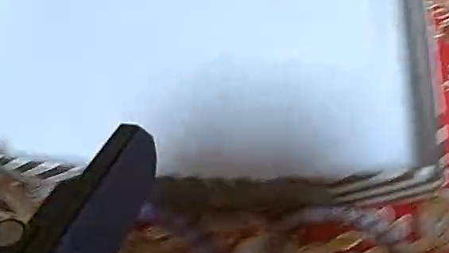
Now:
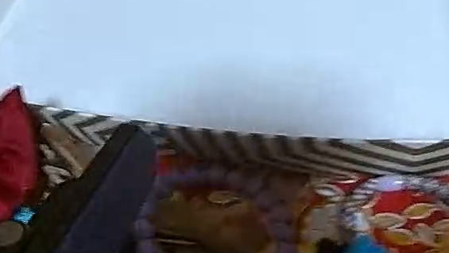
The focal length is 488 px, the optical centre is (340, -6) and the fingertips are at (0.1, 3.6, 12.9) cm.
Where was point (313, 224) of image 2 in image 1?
out of view
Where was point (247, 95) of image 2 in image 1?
[177, 131]
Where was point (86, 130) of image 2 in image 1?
[27, 174]
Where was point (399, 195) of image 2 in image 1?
[325, 226]
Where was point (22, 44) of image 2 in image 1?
out of view
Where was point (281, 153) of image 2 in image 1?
[206, 189]
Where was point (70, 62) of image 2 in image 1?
[16, 104]
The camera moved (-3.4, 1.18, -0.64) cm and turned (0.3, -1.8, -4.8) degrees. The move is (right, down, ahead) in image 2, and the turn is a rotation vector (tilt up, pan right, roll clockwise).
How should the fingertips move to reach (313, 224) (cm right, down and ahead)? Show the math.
Match in image 1: out of view, so can't triangulate
Estimated depth: about 19.0 cm
Right of the camera: about -1.2 cm
Down from the camera: about 9.7 cm
Offset = (right, down, depth) - fingertips = (-1.2, 9.7, 19.0) - (0.1, 3.6, 12.9) = (-1.3, 6.1, 6.1) cm
Between the fingers? no
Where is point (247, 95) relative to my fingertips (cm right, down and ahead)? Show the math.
Match in image 1: (177, 131)
Lens distortion: too large to triangulate
Estimated depth: about 23.7 cm
Right of the camera = (x - centre x) * depth / focal length = (247 - 340) * 23.7 / 488 = -4.5 cm
Down from the camera = (y - centre y) * depth / focal length = (95 - (-6)) * 23.7 / 488 = 4.9 cm
Offset = (right, down, depth) - fingertips = (-4.5, 4.9, 23.7) - (0.1, 3.6, 12.9) = (-4.6, 1.3, 10.8) cm
Between the fingers? no
